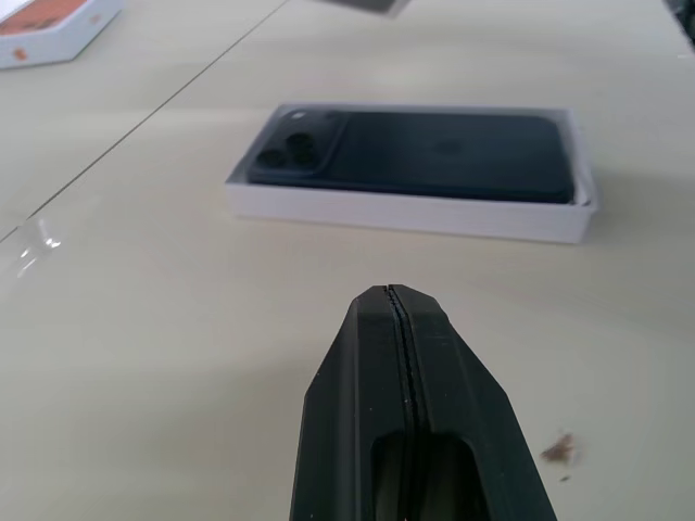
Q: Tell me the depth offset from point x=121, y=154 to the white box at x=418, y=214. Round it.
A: Something like -9 centimeters.
